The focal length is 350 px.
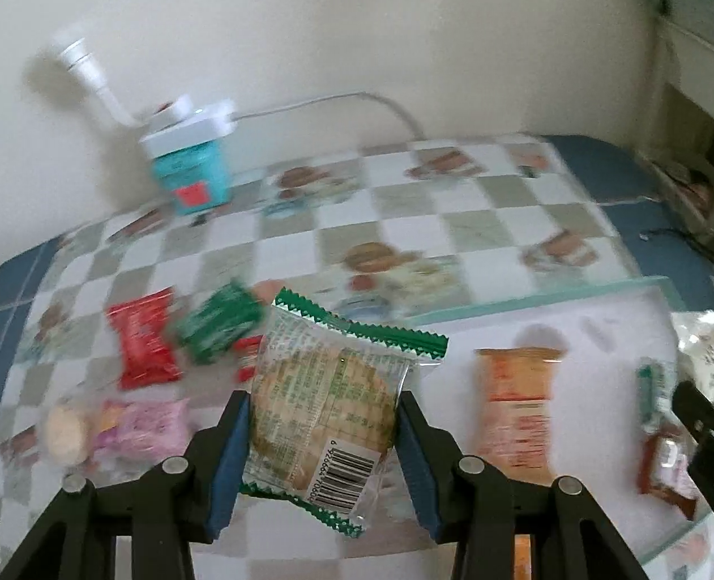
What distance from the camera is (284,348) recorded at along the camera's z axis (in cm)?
11.9

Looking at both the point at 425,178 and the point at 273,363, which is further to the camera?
the point at 425,178

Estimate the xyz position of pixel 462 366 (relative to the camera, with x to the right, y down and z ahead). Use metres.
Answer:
(0.084, 0.059, 0.260)

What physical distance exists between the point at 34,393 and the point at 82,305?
0.135 m

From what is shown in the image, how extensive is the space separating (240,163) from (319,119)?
5.09 inches

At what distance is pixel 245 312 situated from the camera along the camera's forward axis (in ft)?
0.933

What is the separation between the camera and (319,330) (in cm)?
12.4

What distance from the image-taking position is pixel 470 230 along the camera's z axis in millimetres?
350

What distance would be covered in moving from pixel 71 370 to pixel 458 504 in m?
0.411

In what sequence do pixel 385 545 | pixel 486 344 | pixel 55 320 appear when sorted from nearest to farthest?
pixel 385 545
pixel 486 344
pixel 55 320

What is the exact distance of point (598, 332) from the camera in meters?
0.263

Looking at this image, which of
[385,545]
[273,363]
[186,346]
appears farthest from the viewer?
[186,346]

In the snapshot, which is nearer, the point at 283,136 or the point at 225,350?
the point at 225,350

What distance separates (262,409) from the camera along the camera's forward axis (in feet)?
0.353

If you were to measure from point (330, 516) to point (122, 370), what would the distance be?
29.2 centimetres

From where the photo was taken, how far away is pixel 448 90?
41.3 cm

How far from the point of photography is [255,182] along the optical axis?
444mm

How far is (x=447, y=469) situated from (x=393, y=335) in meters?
0.056

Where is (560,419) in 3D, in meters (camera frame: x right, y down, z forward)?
(0.162, 0.096, 0.224)

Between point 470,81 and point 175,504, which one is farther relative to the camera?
point 470,81

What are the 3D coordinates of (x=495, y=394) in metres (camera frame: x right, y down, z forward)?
(0.096, 0.069, 0.217)

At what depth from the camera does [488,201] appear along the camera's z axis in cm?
37.6

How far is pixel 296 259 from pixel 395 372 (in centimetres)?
24.9
